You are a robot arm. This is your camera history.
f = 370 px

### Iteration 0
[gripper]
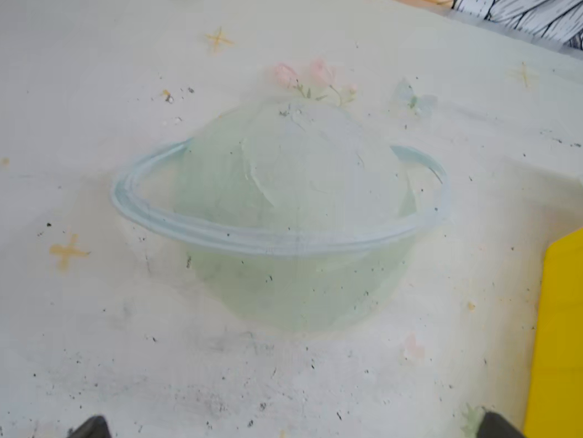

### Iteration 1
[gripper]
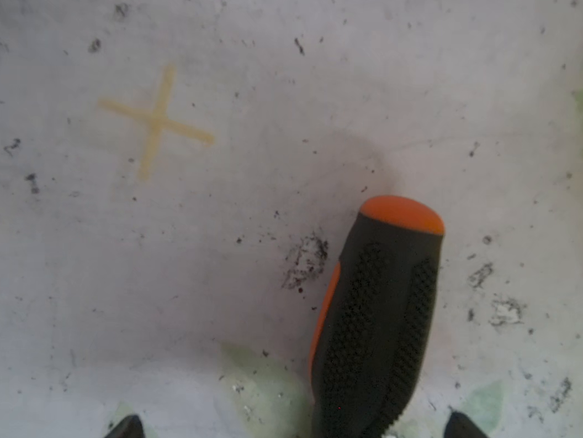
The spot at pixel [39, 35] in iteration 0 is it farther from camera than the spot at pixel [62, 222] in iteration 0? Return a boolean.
True
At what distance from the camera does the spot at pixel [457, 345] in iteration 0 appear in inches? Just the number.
10.7
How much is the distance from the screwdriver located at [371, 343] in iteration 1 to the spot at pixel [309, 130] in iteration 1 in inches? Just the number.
2.4
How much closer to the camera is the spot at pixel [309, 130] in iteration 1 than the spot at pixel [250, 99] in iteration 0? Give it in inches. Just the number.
8.6
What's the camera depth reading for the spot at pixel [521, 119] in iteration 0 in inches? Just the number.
14.9
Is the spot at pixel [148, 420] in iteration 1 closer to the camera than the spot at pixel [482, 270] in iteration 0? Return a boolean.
True
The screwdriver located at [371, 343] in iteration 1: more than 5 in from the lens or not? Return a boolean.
False
